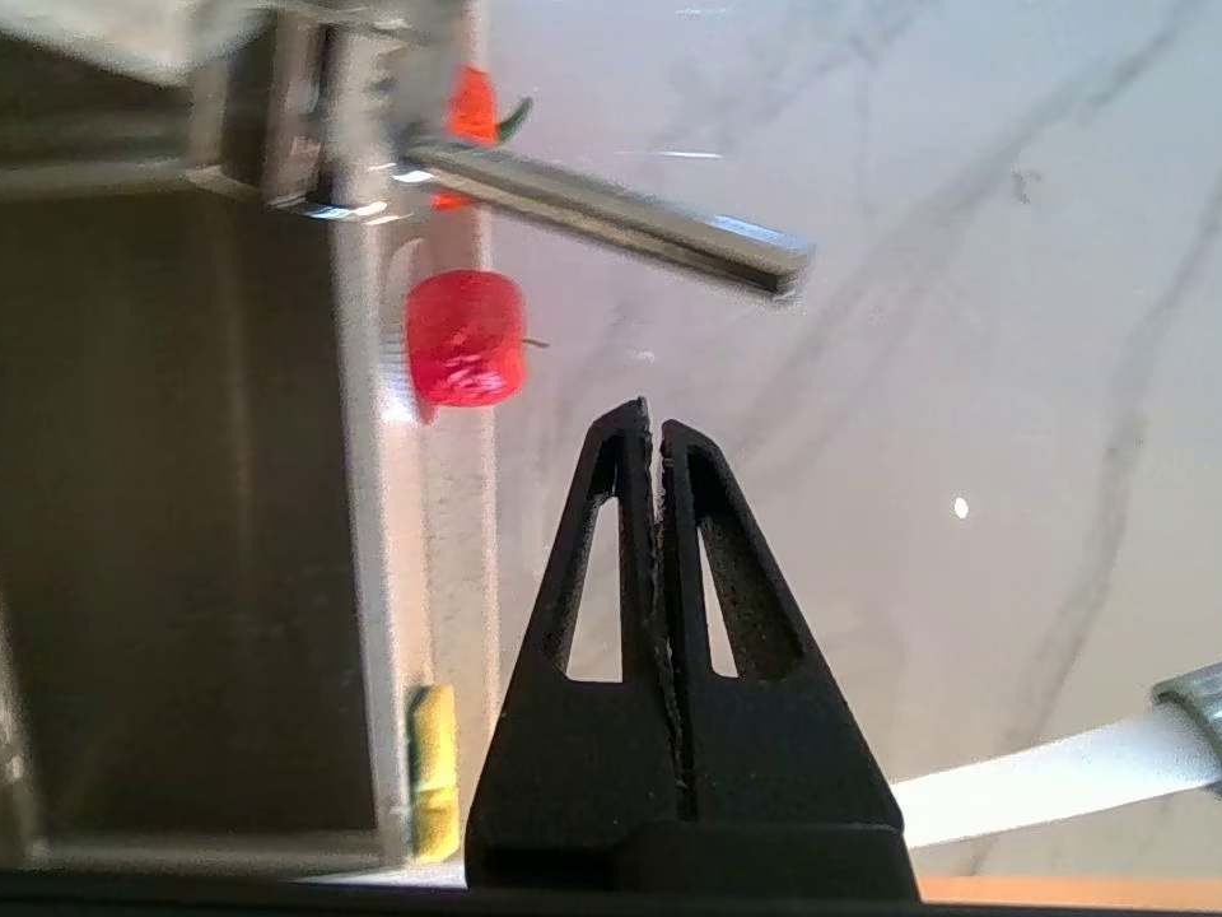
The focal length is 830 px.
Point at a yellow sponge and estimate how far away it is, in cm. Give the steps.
Pixel: (435, 785)
Endpoints: (431, 686), (437, 860)
Apparent size = √((437 - 431)² + (860 - 686)²) = 174 px
Physical size ≈ 10.4 cm
Depth = focal length · physical size / apparent size = 830 · 10.4 / 174 = 49.6 cm
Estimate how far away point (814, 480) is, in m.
0.59
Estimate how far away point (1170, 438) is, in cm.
57.6
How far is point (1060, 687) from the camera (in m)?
0.61
